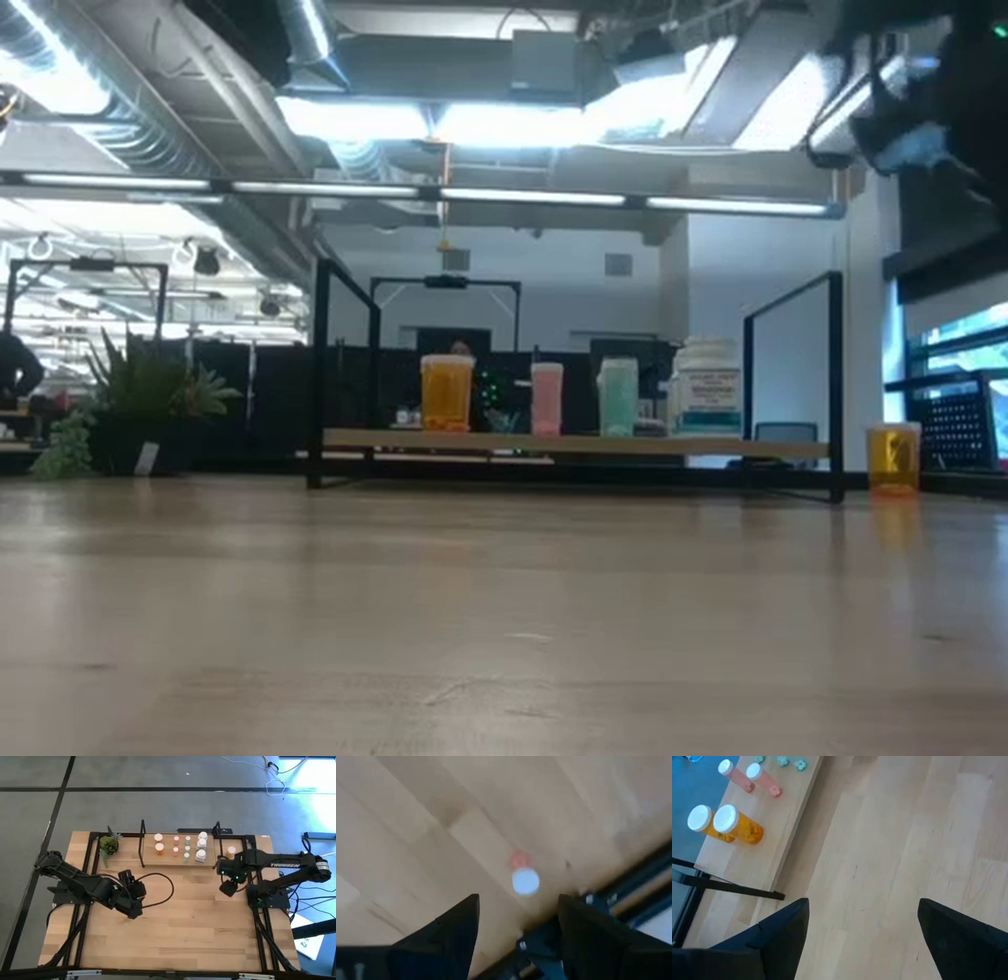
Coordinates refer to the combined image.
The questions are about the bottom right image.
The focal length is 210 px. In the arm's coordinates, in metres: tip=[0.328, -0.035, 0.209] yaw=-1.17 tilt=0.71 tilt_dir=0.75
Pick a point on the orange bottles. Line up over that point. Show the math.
Orange bottles: pixel (726, 823)
Going straight down, the gripper lands at: (894, 931)
Gap right in the picture ≈ -0.227 m
Gap up in the picture ≈ 0.155 m
Picture right, in the arm's axes = (cos(yaw), sin(yaw)) = (cos(-1.17), sin(-1.17)) = (0.390, -0.921)
Picture up, in the arm's axes = (-sin(yaw), cos(yaw)) = (0.921, 0.390)
Move = gap right * picture right + gap up * picture up = -0.227 * (0.390, -0.921) + 0.155 * (0.921, 0.390) = (0.054, 0.270) m
Target = tip + move = (0.328, -0.035) + (0.054, 0.270) = (0.382, 0.235) m
Distance to move = sqrt(0.054^2 + 0.270^2) = 0.275 m
Lined up before the move (within 0.02 m)? 0.275 >= 0.02, so no
